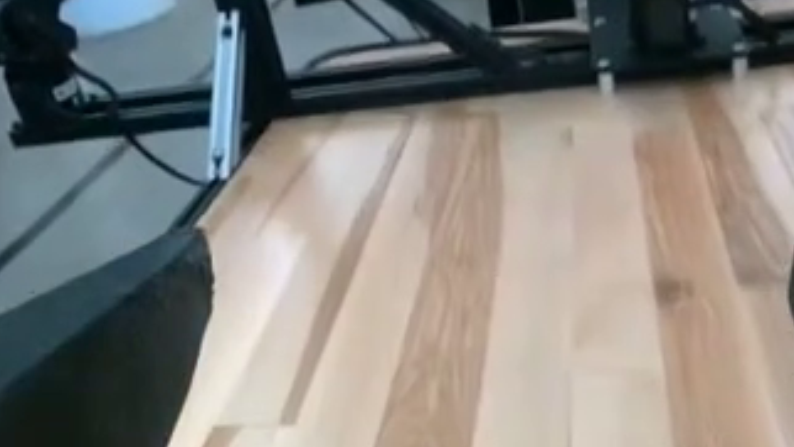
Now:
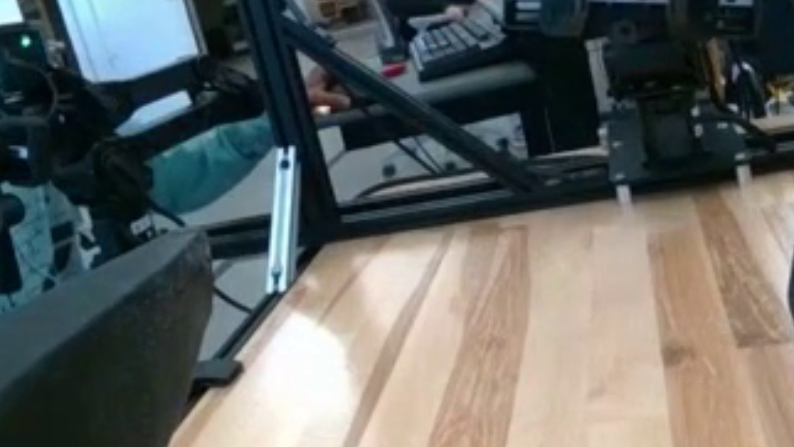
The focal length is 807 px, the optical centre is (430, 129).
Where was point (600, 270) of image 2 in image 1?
[581, 175]
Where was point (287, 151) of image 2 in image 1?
[229, 16]
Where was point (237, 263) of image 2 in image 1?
[174, 131]
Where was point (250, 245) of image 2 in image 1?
[189, 117]
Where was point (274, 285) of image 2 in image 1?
[216, 170]
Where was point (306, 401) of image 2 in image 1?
[251, 322]
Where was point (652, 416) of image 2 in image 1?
[645, 369]
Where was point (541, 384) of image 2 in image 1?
[517, 318]
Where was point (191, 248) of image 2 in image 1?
on the gripper
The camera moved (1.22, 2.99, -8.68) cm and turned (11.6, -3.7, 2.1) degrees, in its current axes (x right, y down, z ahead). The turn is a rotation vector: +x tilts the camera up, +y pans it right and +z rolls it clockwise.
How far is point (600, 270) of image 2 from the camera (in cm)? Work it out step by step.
Same point in image 1: (581, 175)
Lens distortion: small
With the camera's turn undone = (581, 175) rotated by (-11.6, 3.7, -2.1) degrees = (646, 338)
Disparity in y = 338 - 270 = 68 px
Pixels from centre = 338 - 129 = 209 px
Depth = (focal length * move down - pixels from centre * move ahead) / disparity = (807 * 2.99 - 209 * (-8.68)) / 68 = (2412.93 - (-1814.12)) / 68 = 4227.05 / 68 = 62.2 cm
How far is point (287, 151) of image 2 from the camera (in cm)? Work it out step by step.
Same point in image 1: (229, 16)
Lens distortion: small
With the camera's turn undone = (229, 16) rotated by (-11.6, 3.7, -2.1) degrees = (284, 187)
Disparity in y = 187 - 151 = 36 px
Pixels from centre = 187 - 129 = 58 px
Depth = (focal length * move down - pixels from centre * move ahead) / disparity = (807 * 2.99 - 58 * (-8.68)) / 36 = (2412.93 - (-503.44)) / 36 = 2916.37 / 36 = 81.0 cm
